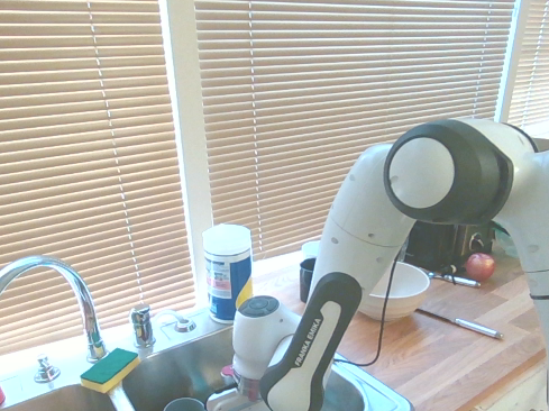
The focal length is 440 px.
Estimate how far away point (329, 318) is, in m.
0.57
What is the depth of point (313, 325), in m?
0.57
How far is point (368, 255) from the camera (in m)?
0.55
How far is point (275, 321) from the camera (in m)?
0.60
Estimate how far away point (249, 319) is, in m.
0.72
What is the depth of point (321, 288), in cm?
55.9
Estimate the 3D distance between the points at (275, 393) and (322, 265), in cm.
19.9
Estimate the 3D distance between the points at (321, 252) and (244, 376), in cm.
23.4
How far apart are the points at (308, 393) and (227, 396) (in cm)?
18.9
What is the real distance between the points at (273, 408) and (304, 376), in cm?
6.9
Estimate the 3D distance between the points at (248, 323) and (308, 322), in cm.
17.4
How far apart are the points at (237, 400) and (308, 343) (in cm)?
27.9
